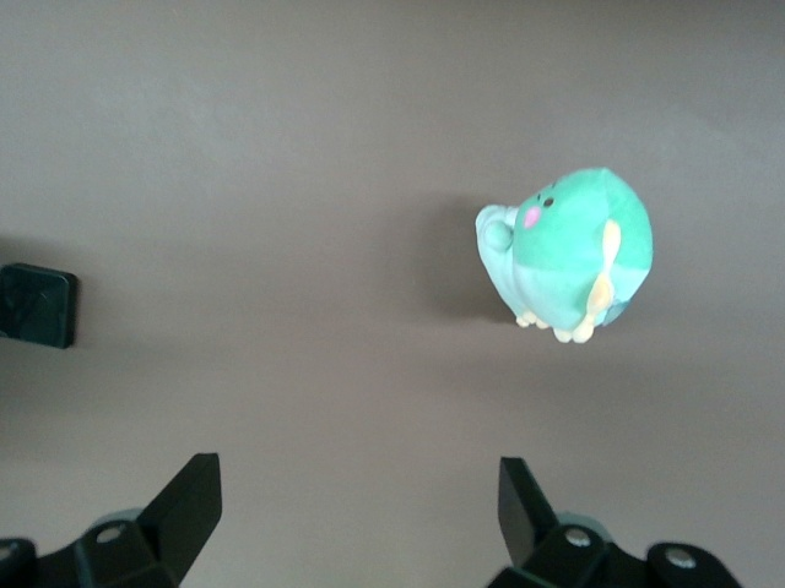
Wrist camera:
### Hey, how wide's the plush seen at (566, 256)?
4.4in

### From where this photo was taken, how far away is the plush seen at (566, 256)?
13.5in

